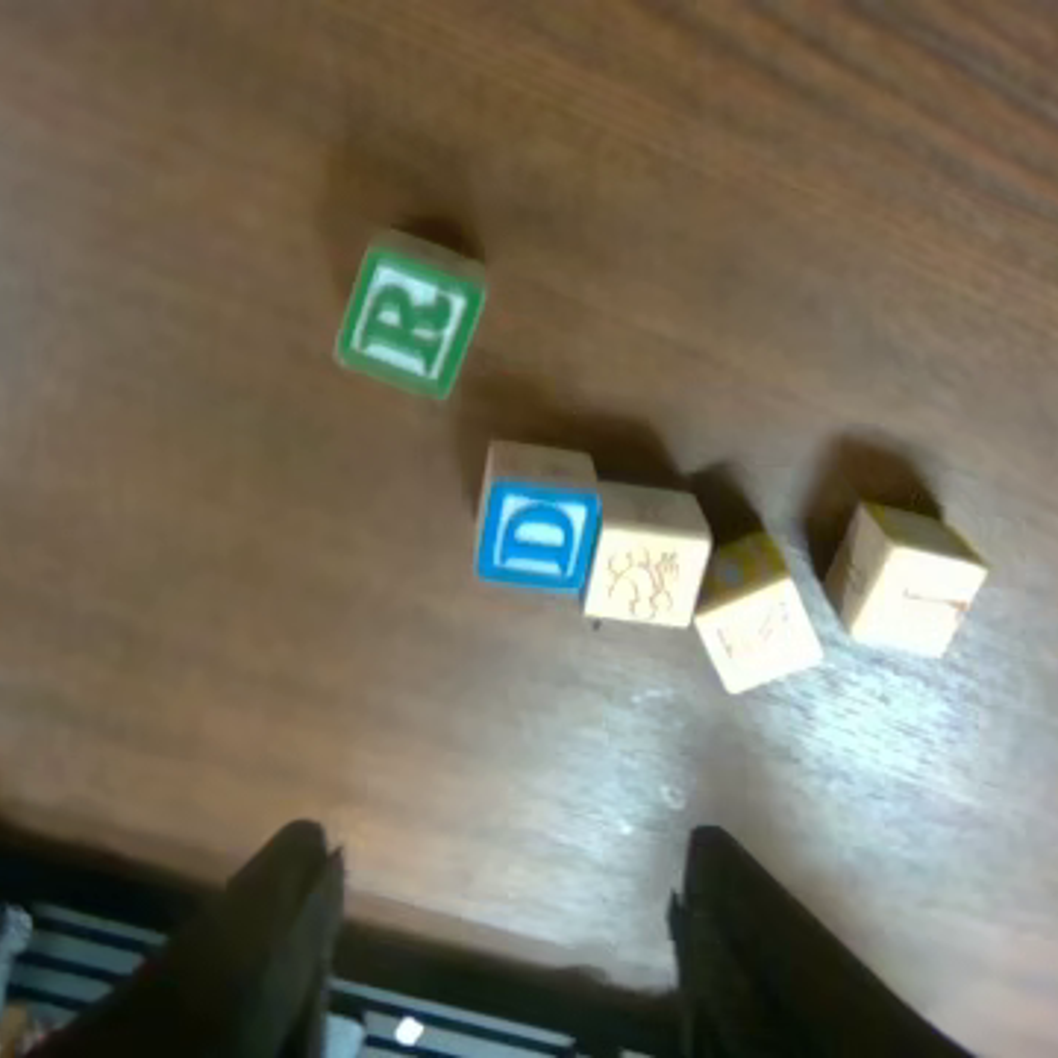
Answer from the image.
I'd like to know the width of the blue-faced block at pixel [539, 527].
Answer: 32 millimetres
what is distance of the green-faced block at pixel [412, 310] to the camera
Answer: 227 millimetres
Estimate depth: the blue-faced block at pixel [539, 527].
Answer: 254 millimetres
